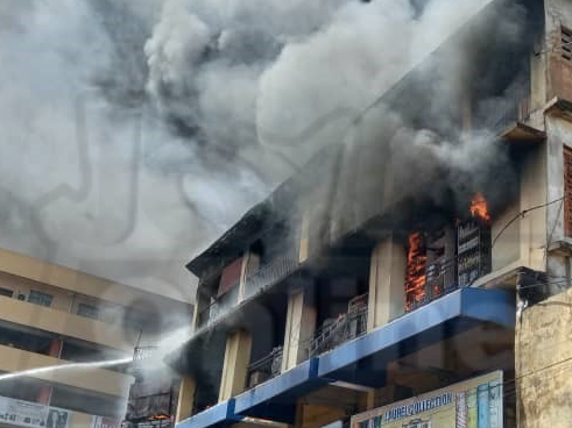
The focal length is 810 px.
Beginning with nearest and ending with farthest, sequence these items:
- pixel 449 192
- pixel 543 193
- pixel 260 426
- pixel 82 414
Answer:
pixel 543 193 < pixel 449 192 < pixel 260 426 < pixel 82 414

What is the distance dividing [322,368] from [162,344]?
15.0 meters

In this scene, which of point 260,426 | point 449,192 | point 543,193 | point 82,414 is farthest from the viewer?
point 82,414

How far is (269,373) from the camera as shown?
19.5 m

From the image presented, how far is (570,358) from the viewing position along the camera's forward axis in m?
10.0

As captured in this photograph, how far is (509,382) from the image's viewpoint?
11650mm

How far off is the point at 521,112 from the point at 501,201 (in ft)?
4.91

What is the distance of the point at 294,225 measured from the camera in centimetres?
1959

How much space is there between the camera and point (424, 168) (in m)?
14.1

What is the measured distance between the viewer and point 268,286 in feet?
61.3

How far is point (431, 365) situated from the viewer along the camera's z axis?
43.7 feet

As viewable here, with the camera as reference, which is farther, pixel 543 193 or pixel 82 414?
pixel 82 414

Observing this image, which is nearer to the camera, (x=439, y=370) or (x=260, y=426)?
(x=439, y=370)

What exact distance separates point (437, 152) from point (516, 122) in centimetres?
190

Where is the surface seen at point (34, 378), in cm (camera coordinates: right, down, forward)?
(-1377, 908, 4462)

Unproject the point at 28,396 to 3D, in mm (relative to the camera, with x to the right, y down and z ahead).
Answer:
(-14220, 10125, 44986)

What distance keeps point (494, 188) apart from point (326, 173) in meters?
5.54

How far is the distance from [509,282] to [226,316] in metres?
9.99

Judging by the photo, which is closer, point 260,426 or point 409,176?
point 409,176

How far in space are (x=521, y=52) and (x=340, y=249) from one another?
5.26m

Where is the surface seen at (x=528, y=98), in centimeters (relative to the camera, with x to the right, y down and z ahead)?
(396, -189, 1311)

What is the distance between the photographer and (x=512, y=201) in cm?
1274

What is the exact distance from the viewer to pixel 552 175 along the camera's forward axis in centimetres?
1203
